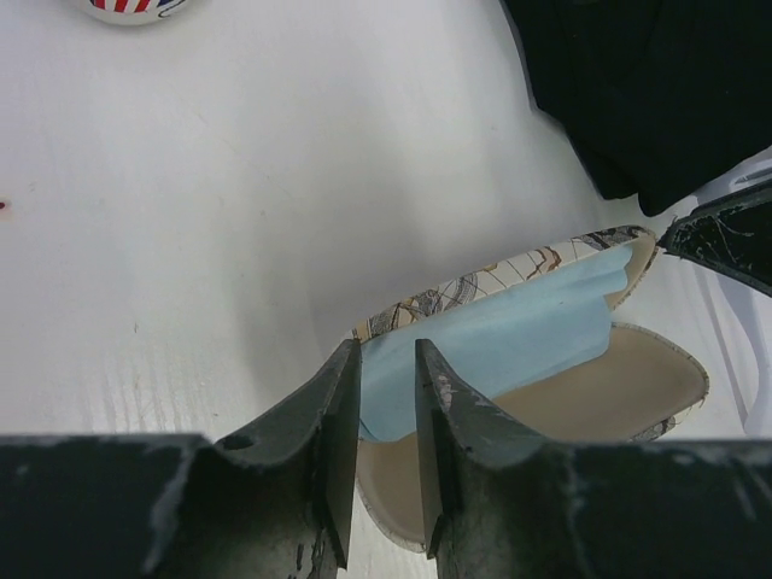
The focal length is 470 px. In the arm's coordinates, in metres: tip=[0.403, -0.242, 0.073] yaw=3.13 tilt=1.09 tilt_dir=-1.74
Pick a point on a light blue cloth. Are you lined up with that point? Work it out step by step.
Light blue cloth: at (508, 340)
Where the gripper would land if lowered straight down: (375, 351)
Offset right in the picture ~ 0.065 m
Offset up in the picture ~ 0.006 m
Picture right, in the arm's axes = (cos(yaw), sin(yaw)) = (cos(3.13), sin(3.13)) = (-1.000, 0.012)
Picture up, in the arm's axes = (-sin(yaw), cos(yaw)) = (-0.012, -1.000)
Move = offset right * picture right + offset up * picture up = 0.065 * (-1.000, 0.012) + 0.006 * (-0.012, -1.000) = (-0.065, -0.005) m
New position = tip + move = (0.403, -0.242) + (-0.065, -0.005) = (0.338, -0.247) m
Length of the move = sqrt((-0.065)**2 + (-0.005)**2) = 0.065 m
Lined up (within 0.02 m)? 0.065 >= 0.02, so no
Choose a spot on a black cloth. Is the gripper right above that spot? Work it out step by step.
Black cloth: at (655, 85)
Where the gripper would land if lowered straight down: (375, 351)
Offset right in the picture ~ 0.163 m
Offset up in the picture ~ 0.145 m
Picture right, in the arm's axes = (cos(yaw), sin(yaw)) = (cos(3.13), sin(3.13)) = (-1.000, 0.012)
Picture up, in the arm's axes = (-sin(yaw), cos(yaw)) = (-0.012, -1.000)
Move = offset right * picture right + offset up * picture up = 0.163 * (-1.000, 0.012) + 0.145 * (-0.012, -1.000) = (-0.165, -0.143) m
New position = tip + move = (0.403, -0.242) + (-0.165, -0.143) = (0.238, -0.385) m
Length of the move = sqrt((-0.165)**2 + (-0.143)**2) = 0.218 m
Lined up (within 0.02 m)? 0.218 >= 0.02, so no
